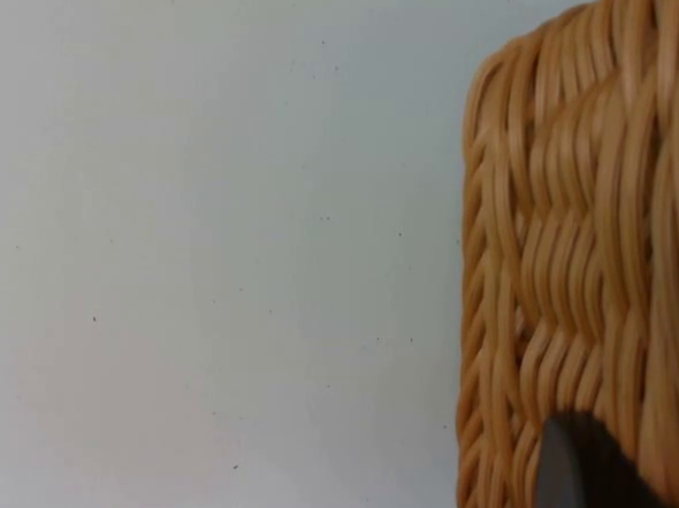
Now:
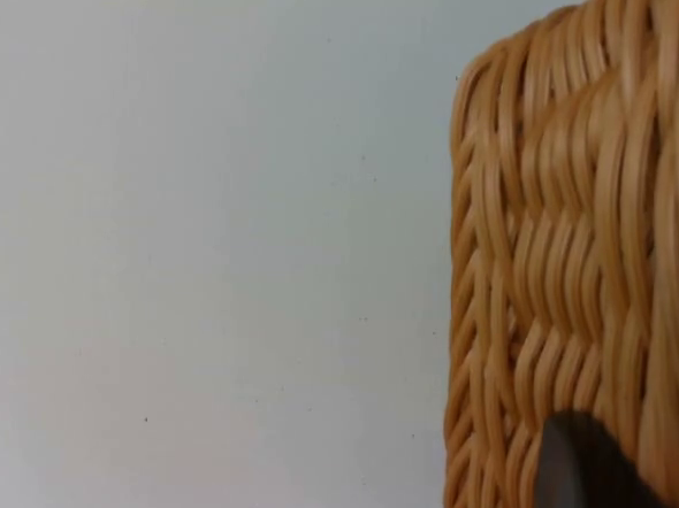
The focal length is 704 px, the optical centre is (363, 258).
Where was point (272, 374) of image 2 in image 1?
[219, 268]
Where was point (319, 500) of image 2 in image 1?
[273, 396]
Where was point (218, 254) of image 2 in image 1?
[154, 139]
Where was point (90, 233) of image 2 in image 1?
[8, 113]
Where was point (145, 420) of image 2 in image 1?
[83, 315]
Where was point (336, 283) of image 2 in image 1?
[287, 173]
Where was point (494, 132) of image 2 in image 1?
moved
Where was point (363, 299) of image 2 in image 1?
[316, 190]
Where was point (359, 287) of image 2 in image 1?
[312, 178]
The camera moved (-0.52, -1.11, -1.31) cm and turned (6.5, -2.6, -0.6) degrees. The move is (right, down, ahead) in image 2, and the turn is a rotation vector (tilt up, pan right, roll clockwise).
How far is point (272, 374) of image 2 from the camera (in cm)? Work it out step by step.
Match in image 1: (219, 268)
Lens distortion: small
Corrected for the turn = (219, 268) rotated by (-6.5, 2.6, 0.6) degrees = (251, 347)
Disparity in y = 347 - 374 = -27 px
Pixels from centre = 347 - 258 = 89 px
Depth = (focal length * move down - pixels from centre * move ahead) / disparity = (704 * (-1.11) - 89 * (-1.31)) / (-27) = (-781.44 - (-116.59)) / (-27) = -664.85 / (-27) = 24.6 cm
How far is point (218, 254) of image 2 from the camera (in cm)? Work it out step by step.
Match in image 1: (154, 139)
Lens distortion: small
Corrected for the turn = (154, 139) rotated by (-6.5, 2.6, 0.6) degrees = (192, 219)
Disparity in y = 219 - 254 = -35 px
Pixels from centre = 219 - 258 = -39 px
Depth = (focal length * move down - pixels from centre * move ahead) / disparity = (704 * (-1.11) - (-39) * (-1.31)) / (-35) = (-781.44 - 51.09) / (-35) = -832.53 / (-35) = 23.8 cm
